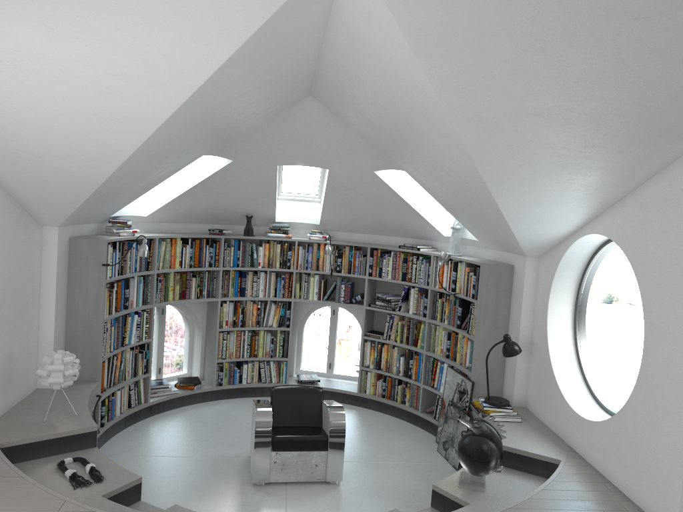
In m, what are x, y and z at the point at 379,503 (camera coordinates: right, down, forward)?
(0.33, 2.29, 5.10)

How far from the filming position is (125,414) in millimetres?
6260

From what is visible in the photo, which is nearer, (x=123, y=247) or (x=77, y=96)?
(x=77, y=96)

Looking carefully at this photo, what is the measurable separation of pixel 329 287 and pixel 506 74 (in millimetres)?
4926

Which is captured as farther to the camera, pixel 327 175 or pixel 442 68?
pixel 327 175

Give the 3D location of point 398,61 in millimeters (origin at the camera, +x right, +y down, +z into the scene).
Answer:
(297, -922, 3074)

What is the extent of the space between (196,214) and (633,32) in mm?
5419

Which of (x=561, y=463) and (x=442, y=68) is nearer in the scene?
(x=442, y=68)

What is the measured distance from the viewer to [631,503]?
13.0ft

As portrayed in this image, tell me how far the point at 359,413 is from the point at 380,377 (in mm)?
529

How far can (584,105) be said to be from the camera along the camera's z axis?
127 inches

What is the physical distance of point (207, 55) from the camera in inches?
114

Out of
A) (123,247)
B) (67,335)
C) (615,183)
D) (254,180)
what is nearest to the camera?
(615,183)

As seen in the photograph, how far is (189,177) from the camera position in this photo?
252 inches

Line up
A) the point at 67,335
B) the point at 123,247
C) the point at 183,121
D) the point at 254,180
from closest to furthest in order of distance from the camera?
the point at 183,121, the point at 67,335, the point at 123,247, the point at 254,180

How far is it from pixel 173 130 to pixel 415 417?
15.2 feet

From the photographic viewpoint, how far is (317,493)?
5.20m

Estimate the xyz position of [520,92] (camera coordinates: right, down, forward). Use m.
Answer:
(0.95, -0.77, 3.12)

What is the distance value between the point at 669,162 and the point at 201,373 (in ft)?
19.2

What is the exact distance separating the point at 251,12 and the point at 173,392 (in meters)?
5.42

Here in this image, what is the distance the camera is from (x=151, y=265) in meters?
6.53

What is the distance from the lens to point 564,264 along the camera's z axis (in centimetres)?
530

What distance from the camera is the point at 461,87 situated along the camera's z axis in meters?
3.10
